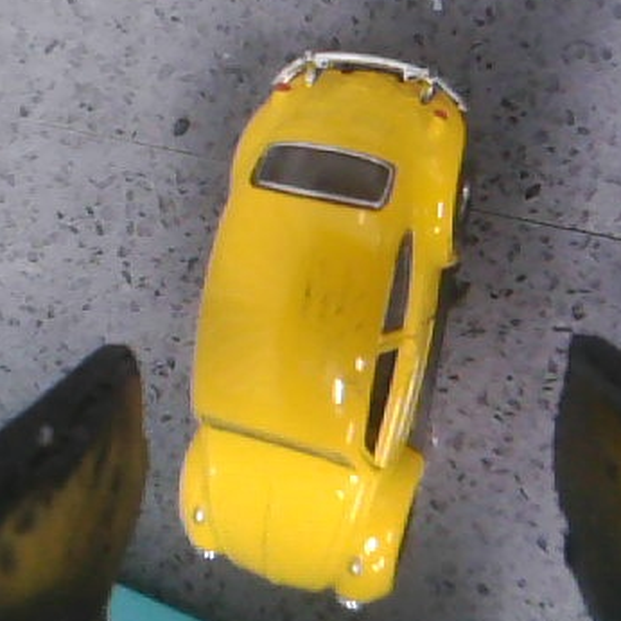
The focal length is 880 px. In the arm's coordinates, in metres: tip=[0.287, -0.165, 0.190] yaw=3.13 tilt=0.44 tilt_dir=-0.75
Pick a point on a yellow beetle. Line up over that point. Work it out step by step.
Yellow beetle: at (334, 248)
Going straight down, the gripper lands at: (422, 362)
Error right in the picture ≈ -0.013 m
Error up in the picture ≈ 0.022 m
Picture right, in the arm's axes = (cos(yaw), sin(yaw)) = (cos(3.13), sin(3.13)) = (-1.000, 0.012)
Picture up, in the arm's axes = (-sin(yaw), cos(yaw)) = (-0.012, -1.000)
Move = error right * picture right + error up * picture up = -0.013 * (-1.000, 0.012) + 0.022 * (-0.012, -1.000) = (0.013, -0.022) m
New position = tip + move = (0.287, -0.165) + (0.013, -0.022) = (0.300, -0.187) m
Length of the move = sqrt(0.013^2 + (-0.022)^2) = 0.026 m
Lined up before the move (within 0.02 m)? 0.026 >= 0.02, so no
